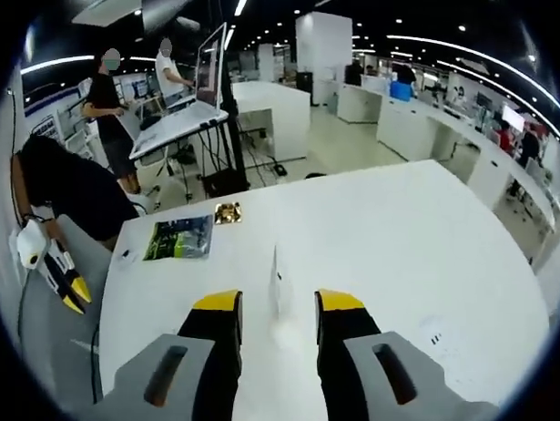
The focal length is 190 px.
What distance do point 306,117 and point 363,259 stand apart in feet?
5.912

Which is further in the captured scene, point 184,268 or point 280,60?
point 280,60

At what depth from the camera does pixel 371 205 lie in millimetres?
428

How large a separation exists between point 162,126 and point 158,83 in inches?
75.11

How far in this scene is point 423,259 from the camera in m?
0.304

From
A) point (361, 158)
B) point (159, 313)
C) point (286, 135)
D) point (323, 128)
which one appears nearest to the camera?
point (159, 313)

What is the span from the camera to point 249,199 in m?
0.465

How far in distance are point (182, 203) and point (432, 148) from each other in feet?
10.075

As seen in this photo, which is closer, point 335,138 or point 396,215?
point 396,215

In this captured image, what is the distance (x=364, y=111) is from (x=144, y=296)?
3.793m

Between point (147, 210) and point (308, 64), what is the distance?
4.413 meters

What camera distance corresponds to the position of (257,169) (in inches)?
77.85

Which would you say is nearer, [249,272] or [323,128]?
[249,272]

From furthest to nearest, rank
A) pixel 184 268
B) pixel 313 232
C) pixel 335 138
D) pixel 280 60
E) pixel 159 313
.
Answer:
pixel 280 60, pixel 335 138, pixel 313 232, pixel 184 268, pixel 159 313

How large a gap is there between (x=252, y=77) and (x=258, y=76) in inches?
6.26

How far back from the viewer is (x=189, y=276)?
309 mm

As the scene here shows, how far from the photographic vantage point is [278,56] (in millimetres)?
3957

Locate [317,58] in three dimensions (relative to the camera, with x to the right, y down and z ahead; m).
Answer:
(0.800, -3.215, 3.095)

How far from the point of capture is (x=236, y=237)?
37.6 cm

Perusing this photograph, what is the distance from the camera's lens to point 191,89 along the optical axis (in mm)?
1786

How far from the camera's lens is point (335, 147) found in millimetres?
2314

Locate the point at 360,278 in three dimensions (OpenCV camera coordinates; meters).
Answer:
(0.138, 0.117, 0.297)

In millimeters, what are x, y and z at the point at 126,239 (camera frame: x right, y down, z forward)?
(-391, 75, 371)
